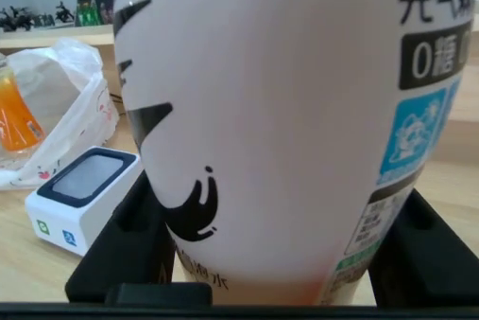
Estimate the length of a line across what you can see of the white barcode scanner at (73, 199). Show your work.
Real size ≈ 12.3 cm
Edge pixels: (46, 239), (109, 149)
Size in pixels = √((109 - 46)² + (239 - 149)²) = 110 px
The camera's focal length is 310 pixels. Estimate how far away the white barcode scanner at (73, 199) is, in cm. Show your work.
Depth = focal length · real size / size in pixels = 310 · 12.3 / 110 = 34.7 cm
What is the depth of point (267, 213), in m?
0.061
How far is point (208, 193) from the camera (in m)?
0.063
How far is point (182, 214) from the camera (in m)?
0.070
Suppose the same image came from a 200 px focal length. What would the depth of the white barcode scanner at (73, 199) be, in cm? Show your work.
Depth = focal length · real size / size in pixels = 200 · 12.3 / 110 = 22.4 cm
